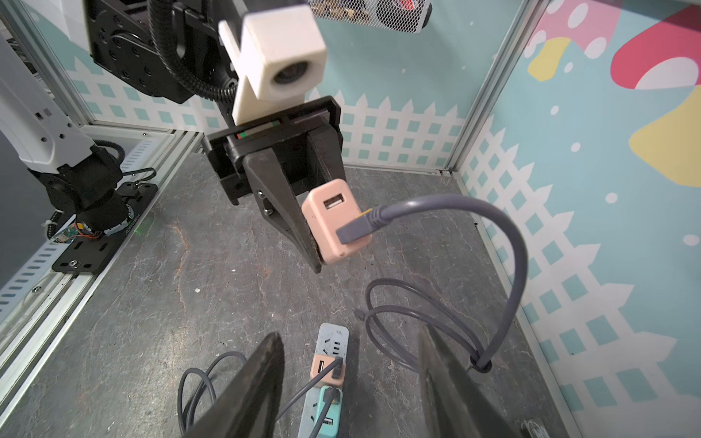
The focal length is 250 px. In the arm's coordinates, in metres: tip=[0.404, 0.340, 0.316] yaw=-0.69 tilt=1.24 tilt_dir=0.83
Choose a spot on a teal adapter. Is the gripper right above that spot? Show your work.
Teal adapter: pixel (332, 414)
Going straight down, the gripper lands at: (313, 424)
Error right in the picture: about 0.020 m
Error up in the picture: about 0.009 m
Picture right, in the arm's axes = (cos(yaw), sin(yaw)) = (cos(-0.69), sin(-0.69)) = (0.771, -0.637)
Picture up, in the arm's axes = (-sin(yaw), cos(yaw)) = (0.637, 0.771)
Move = error right * picture right + error up * picture up = 0.020 * (0.771, -0.637) + 0.009 * (0.637, 0.771) = (0.021, -0.006) m
Goal = tip + move = (0.404, 0.340) + (0.021, -0.006) = (0.425, 0.334) m
Length of the move = sqrt(0.021^2 + (-0.006)^2) = 0.022 m
Lined up (within 0.02 m)? 0.022 >= 0.02, so no
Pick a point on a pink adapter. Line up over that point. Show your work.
Pink adapter: pixel (327, 380)
Going straight down, the gripper lands at: (313, 424)
Error right in the picture: about 0.015 m
Error up in the picture: about 0.042 m
Picture right, in the arm's axes = (cos(yaw), sin(yaw)) = (cos(-0.69), sin(-0.69)) = (0.771, -0.637)
Picture up, in the arm's axes = (-sin(yaw), cos(yaw)) = (0.637, 0.771)
Move = error right * picture right + error up * picture up = 0.015 * (0.771, -0.637) + 0.042 * (0.637, 0.771) = (0.038, 0.023) m
Goal = tip + move = (0.404, 0.340) + (0.038, 0.023) = (0.442, 0.363) m
Length of the move = sqrt(0.038^2 + 0.023^2) = 0.044 m
Lined up before moving (within 0.02 m)? 0.044 >= 0.02, so no
